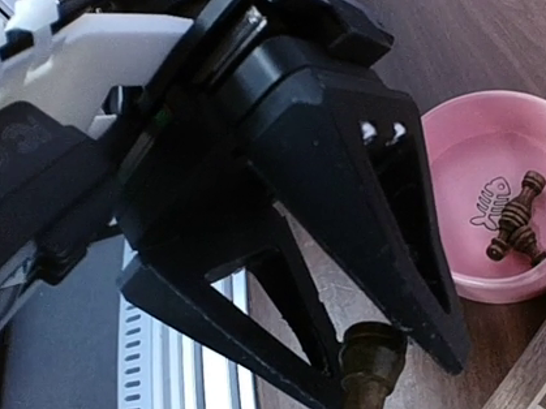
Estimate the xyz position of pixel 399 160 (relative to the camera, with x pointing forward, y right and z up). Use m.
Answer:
(0.121, 0.035, 0.013)

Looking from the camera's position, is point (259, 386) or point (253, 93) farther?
point (259, 386)

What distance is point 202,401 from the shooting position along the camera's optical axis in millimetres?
280

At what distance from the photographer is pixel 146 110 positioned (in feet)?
0.34

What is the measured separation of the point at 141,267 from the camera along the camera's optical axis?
11.3 centimetres

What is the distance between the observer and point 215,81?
0.10 meters

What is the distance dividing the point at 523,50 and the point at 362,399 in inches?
12.37

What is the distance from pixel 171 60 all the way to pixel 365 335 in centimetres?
8.0

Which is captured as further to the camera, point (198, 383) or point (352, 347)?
point (198, 383)

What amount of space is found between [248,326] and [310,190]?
49 millimetres

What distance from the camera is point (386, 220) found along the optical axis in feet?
0.30

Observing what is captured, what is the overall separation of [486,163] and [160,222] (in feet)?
0.71

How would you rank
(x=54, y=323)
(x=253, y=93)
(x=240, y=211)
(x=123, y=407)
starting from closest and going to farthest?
1. (x=253, y=93)
2. (x=240, y=211)
3. (x=123, y=407)
4. (x=54, y=323)

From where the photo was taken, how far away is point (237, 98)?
88 millimetres

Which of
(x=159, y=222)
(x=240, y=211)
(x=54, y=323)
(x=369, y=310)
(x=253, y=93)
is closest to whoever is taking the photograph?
(x=253, y=93)

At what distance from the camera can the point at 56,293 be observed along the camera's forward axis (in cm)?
42.2

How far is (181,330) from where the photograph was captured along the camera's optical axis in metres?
0.12

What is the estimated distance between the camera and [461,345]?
107 mm

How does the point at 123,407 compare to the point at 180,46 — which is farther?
the point at 123,407

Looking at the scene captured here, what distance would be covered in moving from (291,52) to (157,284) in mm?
68

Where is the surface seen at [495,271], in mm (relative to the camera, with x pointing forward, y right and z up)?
(218, 121, -36)

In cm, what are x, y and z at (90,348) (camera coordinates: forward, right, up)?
(35.9, -16.6, -12.3)

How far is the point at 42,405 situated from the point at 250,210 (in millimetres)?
360
